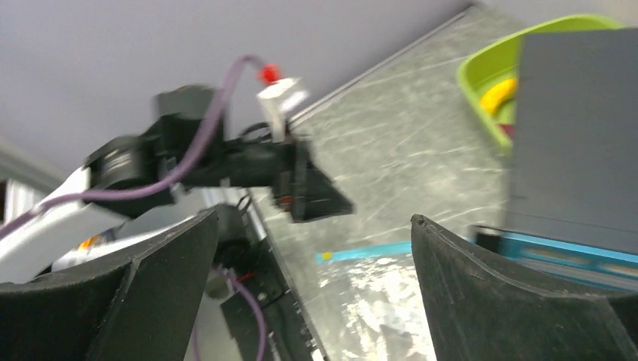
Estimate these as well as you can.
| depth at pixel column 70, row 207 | 13.2 inches |
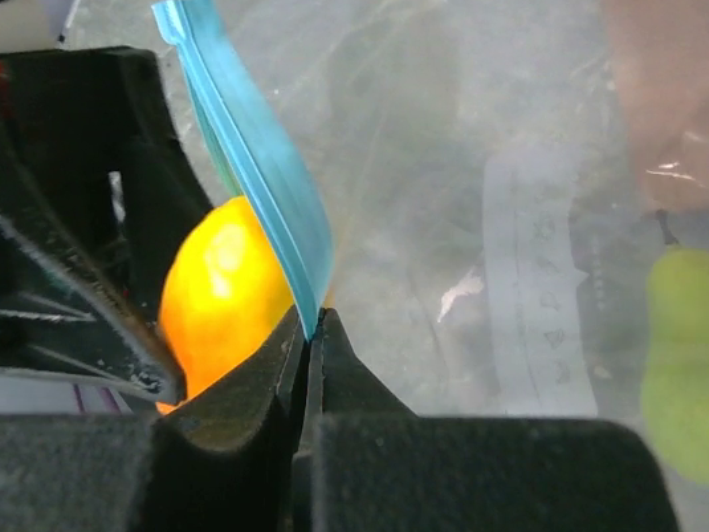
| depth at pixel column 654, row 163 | 10.5 inches |
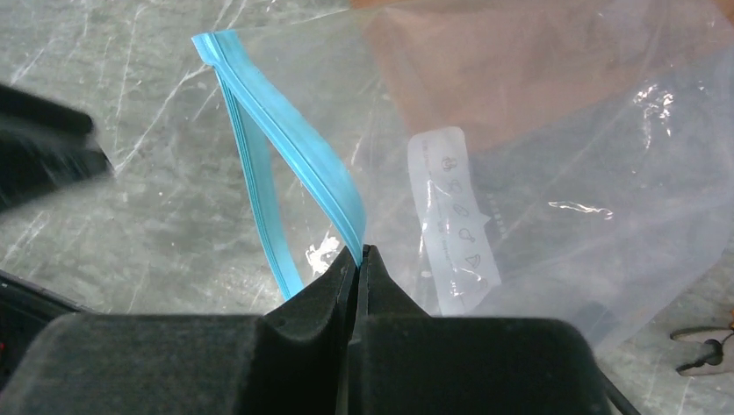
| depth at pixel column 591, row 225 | 10.9 inches |
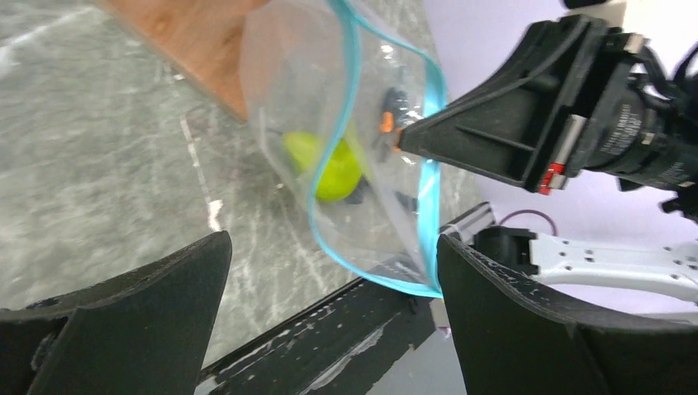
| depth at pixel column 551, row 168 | 8.1 inches |
